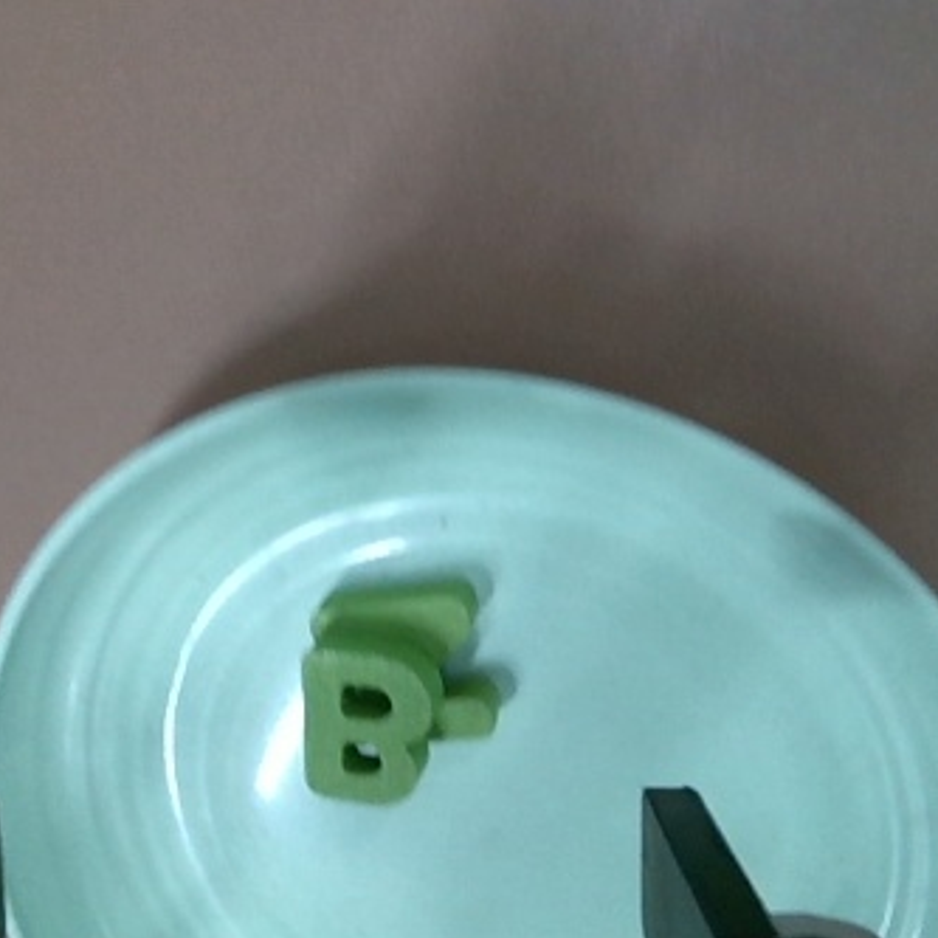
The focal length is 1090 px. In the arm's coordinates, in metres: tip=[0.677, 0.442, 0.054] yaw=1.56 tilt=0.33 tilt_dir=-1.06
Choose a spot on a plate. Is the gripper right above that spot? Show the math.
Plate: pixel (691, 626)
Spot straight below the gripper: (392, 679)
Offset right in the image ≈ 0.052 m
Offset up in the image ≈ 0.012 m
Image right, in the arm's axes = (cos(yaw), sin(yaw)) = (cos(1.56), sin(1.56)) = (0.011, 1.000)
Image up, in the arm's axes = (-sin(yaw), cos(yaw)) = (-1.000, 0.011)
Move = offset right × image right + offset up × image up = 0.052 × (0.011, 1.000) + 0.012 × (-1.000, 0.011) = (-0.011, 0.052) m
New position = tip + move = (0.677, 0.442) + (-0.011, 0.052) = (0.666, 0.494) m
Length of the move = √((-0.011)² + 0.052²) = 0.053 m
Lined up (within 0.02 m)? 0.053 ≥ 0.02, so no
